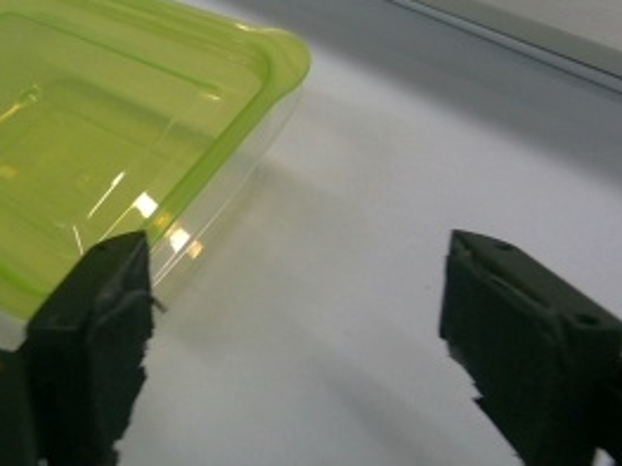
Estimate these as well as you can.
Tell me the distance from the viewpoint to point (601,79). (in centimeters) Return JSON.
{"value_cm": 20.3}
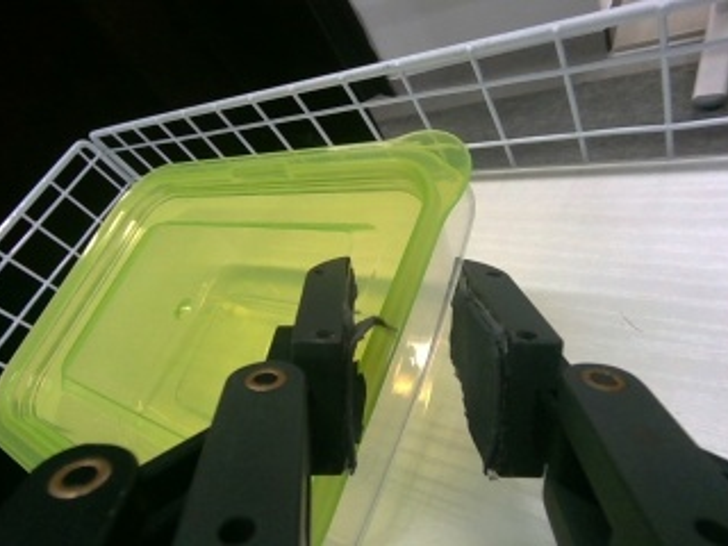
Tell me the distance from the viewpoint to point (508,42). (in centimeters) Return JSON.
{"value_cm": 14.3}
